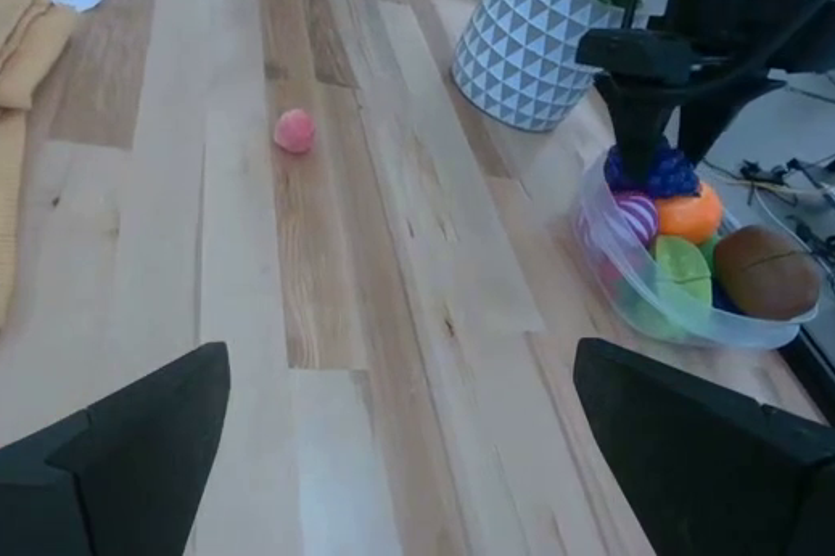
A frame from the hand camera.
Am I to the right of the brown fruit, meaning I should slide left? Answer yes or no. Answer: no
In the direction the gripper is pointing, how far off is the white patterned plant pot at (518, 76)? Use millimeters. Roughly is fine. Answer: roughly 389 mm
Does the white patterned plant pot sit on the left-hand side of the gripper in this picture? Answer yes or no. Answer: no
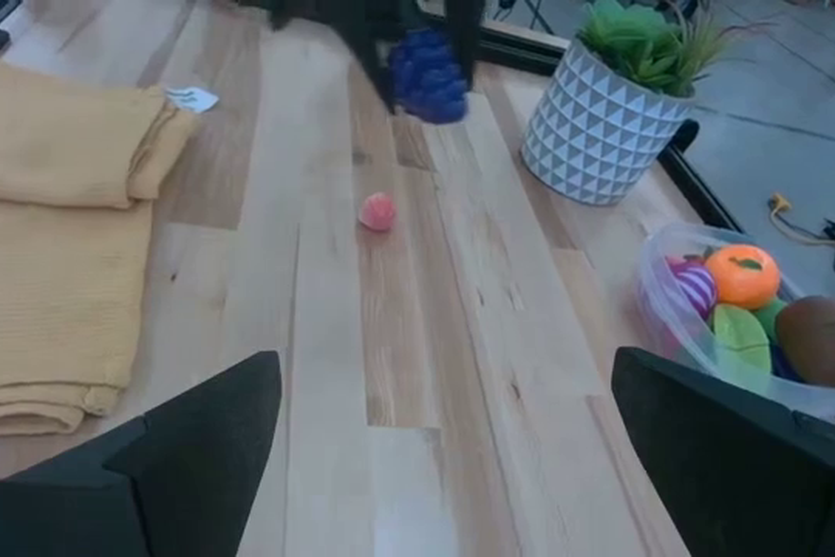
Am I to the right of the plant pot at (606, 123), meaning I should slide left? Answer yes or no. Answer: no
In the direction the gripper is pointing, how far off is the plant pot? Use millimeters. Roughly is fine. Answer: roughly 377 mm
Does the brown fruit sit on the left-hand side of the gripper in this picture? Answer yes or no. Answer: no
